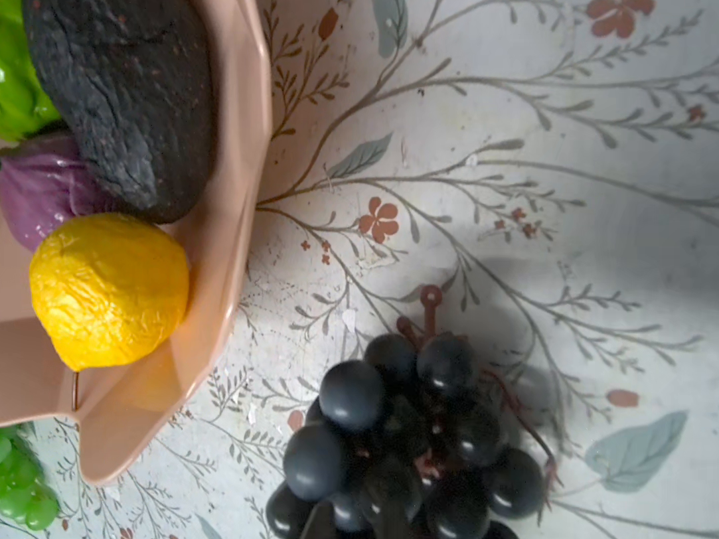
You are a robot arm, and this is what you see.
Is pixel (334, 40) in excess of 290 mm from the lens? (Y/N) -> N
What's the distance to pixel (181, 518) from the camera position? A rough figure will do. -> about 251 mm
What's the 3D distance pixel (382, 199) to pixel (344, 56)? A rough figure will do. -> about 50 mm
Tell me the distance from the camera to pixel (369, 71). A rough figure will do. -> about 158 mm
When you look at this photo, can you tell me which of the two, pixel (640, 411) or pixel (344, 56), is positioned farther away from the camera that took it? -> pixel (344, 56)
